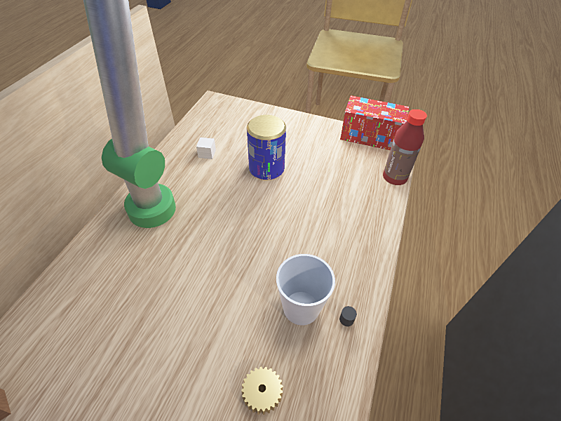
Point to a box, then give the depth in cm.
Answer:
(372, 122), 76.7 cm

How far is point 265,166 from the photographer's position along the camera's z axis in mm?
704

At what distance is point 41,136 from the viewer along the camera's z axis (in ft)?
2.218

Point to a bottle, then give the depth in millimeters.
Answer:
(405, 149), 666 millimeters

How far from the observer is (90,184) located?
83.0 cm

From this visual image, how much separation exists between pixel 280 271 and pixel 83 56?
58.9 centimetres

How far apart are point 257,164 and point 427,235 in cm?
120.5

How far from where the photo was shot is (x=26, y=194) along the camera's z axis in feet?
2.236

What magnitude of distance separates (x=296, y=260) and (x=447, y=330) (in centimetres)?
108.3

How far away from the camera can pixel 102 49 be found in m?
0.449

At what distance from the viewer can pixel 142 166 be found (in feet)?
1.817

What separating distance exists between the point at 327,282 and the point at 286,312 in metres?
0.076

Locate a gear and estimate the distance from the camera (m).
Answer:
[258,397], 0.459 m

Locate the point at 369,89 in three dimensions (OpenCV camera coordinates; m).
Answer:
(0.594, -0.810, 2.439)

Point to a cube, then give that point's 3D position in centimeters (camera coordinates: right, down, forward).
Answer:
[206,148], at (-15.3, -12.8, 75.3)

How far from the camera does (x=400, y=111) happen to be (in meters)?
0.771

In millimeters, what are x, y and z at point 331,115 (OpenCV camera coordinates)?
(312, -584, 2238)

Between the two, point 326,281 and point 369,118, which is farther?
point 369,118

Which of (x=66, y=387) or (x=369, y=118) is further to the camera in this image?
(x=369, y=118)

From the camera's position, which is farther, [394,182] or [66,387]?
[394,182]

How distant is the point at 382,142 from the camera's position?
2.608ft
